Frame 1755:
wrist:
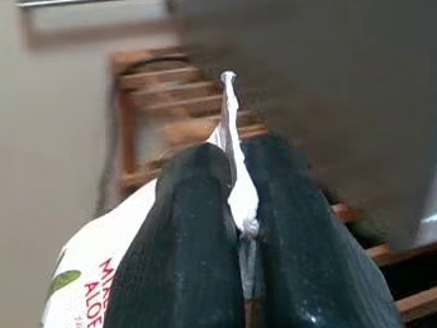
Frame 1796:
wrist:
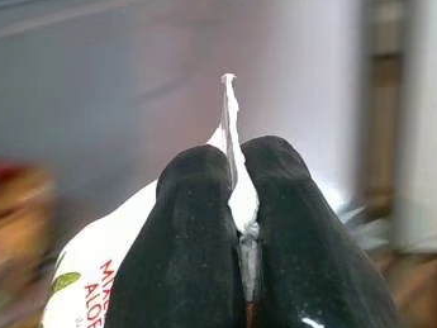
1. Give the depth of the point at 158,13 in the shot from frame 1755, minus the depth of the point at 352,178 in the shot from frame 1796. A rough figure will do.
255 mm
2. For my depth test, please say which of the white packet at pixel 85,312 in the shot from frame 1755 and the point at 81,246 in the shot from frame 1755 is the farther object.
the point at 81,246 in the shot from frame 1755
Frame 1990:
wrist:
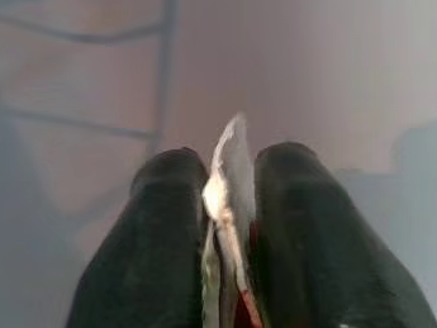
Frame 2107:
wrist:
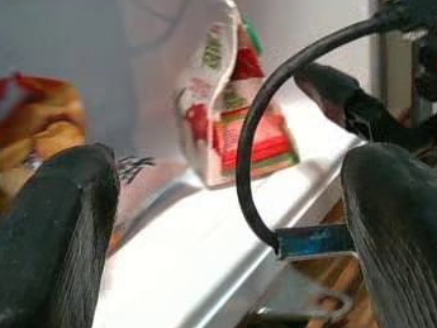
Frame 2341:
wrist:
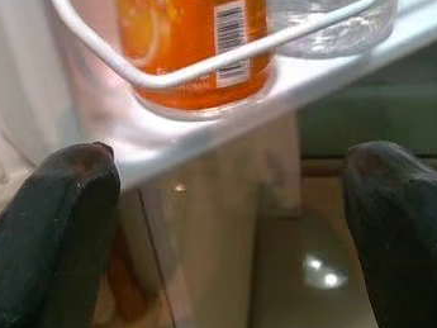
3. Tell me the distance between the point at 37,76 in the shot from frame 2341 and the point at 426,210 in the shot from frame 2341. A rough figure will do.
163 mm
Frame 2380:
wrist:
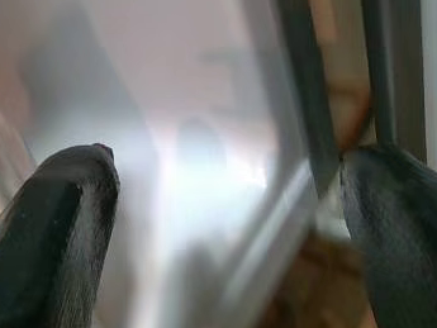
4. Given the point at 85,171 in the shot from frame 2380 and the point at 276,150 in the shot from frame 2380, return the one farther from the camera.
the point at 276,150 in the shot from frame 2380
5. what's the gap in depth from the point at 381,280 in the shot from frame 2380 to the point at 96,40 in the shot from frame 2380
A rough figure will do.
102 mm
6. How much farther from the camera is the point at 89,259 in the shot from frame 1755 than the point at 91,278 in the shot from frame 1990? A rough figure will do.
70 mm
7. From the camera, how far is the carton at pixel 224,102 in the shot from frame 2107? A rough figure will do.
344 mm
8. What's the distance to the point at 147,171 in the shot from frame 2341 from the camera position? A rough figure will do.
200 mm
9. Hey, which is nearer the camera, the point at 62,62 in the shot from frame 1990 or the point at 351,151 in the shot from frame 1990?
the point at 351,151 in the shot from frame 1990
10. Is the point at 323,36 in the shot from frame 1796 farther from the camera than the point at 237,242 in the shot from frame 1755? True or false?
true
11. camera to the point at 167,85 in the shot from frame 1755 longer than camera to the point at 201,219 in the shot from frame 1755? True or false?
true
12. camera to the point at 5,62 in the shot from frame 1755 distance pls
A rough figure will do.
627 mm
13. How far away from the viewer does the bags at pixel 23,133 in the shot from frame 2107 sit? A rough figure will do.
254 mm
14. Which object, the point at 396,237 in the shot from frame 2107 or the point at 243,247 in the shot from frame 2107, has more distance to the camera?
the point at 243,247 in the shot from frame 2107
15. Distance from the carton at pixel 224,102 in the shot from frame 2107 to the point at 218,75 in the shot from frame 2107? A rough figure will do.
19 mm
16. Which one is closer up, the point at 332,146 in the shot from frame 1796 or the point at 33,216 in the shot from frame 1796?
the point at 33,216 in the shot from frame 1796
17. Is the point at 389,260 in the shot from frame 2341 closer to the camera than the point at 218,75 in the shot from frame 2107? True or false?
true
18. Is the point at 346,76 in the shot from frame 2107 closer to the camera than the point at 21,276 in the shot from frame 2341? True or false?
false
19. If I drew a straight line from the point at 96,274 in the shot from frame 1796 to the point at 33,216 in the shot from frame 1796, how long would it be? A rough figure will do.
234 mm
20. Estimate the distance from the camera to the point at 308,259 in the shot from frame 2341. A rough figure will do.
978 mm
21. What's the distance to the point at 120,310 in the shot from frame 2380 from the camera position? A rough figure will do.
176 mm
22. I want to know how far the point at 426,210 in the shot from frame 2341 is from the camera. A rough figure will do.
74 mm
